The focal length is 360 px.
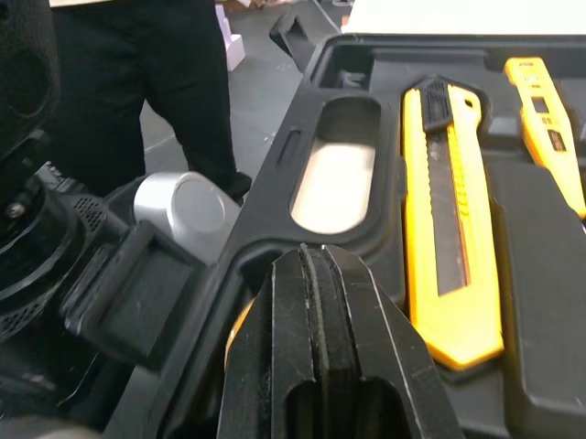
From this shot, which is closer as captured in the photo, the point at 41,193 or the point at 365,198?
the point at 365,198

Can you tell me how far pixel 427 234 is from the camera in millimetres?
119

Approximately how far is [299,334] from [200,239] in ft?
0.93

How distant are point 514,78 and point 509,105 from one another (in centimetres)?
2.8

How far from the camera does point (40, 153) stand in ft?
0.61

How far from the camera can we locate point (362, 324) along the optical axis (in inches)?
2.48

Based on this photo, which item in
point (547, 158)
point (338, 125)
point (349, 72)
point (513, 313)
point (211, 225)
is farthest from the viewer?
point (211, 225)

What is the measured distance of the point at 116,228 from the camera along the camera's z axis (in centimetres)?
24.3

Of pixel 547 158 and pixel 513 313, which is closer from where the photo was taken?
pixel 513 313

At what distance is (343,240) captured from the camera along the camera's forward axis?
11.4 cm

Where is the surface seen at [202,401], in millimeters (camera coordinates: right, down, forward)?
(-21, 43, 85)

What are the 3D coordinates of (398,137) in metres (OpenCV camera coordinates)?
(0.047, -0.036, 0.154)

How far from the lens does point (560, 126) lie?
0.15 metres

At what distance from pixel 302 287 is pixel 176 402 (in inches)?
1.66

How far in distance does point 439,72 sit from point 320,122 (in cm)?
8.0

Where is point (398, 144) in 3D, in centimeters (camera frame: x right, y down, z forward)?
(4.6, -3.3, 15.1)

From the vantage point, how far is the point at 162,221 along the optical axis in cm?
30.2

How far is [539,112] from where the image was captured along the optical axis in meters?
0.16

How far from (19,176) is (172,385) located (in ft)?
0.51

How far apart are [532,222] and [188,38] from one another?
2.159 ft

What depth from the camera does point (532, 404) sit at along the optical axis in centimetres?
8.3

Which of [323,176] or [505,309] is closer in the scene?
[505,309]

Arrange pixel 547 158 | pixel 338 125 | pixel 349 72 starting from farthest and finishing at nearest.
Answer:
1. pixel 349 72
2. pixel 338 125
3. pixel 547 158
